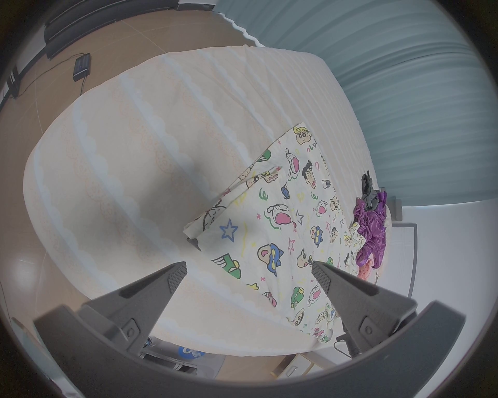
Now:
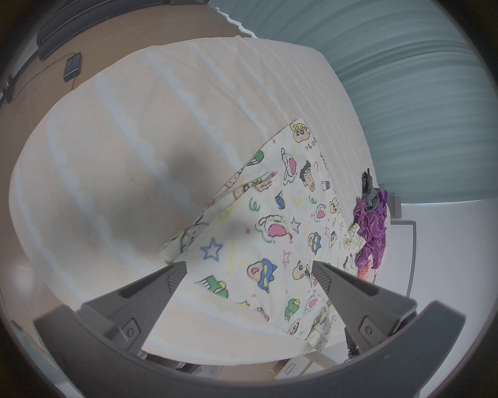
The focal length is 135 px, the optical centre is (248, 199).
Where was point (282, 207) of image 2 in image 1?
[287, 197]
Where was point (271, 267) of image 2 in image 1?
[278, 252]
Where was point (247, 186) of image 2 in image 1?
[257, 177]
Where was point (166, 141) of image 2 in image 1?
[190, 137]
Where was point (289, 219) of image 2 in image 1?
[293, 209]
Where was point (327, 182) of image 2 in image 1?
[327, 180]
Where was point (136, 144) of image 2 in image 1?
[164, 138]
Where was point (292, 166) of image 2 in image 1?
[295, 165]
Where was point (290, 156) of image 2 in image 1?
[293, 155]
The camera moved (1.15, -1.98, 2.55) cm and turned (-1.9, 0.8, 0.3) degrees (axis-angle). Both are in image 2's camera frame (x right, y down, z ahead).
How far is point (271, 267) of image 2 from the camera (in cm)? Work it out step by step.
Same point in image 1: (278, 252)
Lens distortion: too large to triangulate
Depth by eye ≈ 17.8 cm
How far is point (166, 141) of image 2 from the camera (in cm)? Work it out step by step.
Same point in image 1: (190, 137)
Lens distortion: too large to triangulate
Depth by eye ≈ 12.3 cm
